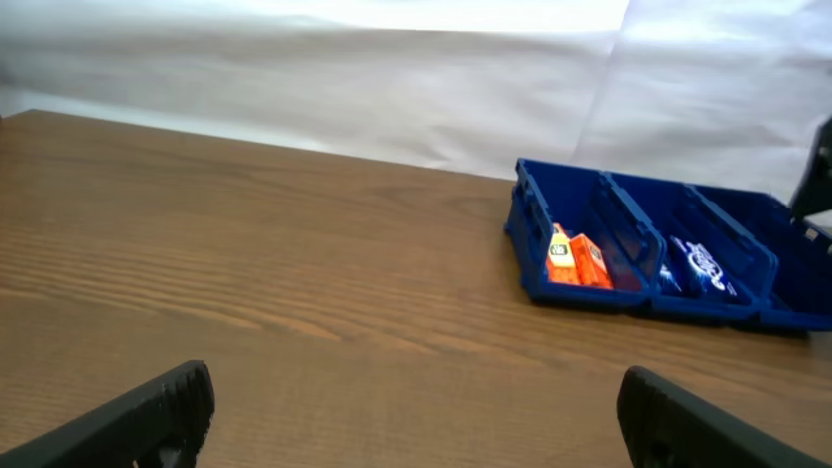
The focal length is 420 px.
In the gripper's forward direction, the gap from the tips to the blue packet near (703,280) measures 26 cm.
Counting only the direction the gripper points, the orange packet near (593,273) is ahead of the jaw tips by 27 cm.
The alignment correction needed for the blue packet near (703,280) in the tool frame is 25 cm right and 13 cm down.
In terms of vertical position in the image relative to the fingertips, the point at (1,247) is further up.
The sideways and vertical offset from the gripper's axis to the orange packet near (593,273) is 15 cm right and 13 cm down.
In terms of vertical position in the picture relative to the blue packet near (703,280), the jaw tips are further down.
